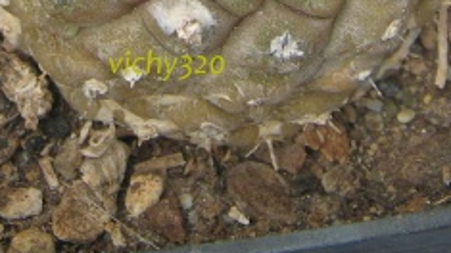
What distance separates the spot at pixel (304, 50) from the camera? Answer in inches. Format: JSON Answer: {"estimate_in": 9.0}
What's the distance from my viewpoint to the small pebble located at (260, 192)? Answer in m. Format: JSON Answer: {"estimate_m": 0.250}
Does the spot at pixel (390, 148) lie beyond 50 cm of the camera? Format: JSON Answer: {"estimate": false}
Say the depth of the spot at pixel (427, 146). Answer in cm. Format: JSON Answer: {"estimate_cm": 25.3}
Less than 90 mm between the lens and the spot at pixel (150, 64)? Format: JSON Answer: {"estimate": false}
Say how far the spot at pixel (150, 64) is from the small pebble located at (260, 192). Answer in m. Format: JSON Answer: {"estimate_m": 0.032}
